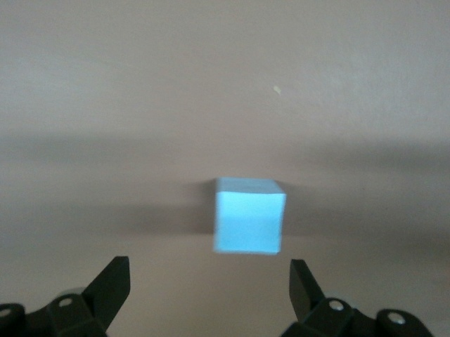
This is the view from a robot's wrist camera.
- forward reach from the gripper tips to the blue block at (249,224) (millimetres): 89
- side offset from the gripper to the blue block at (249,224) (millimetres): 31 to the right
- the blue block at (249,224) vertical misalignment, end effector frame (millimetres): 6 up
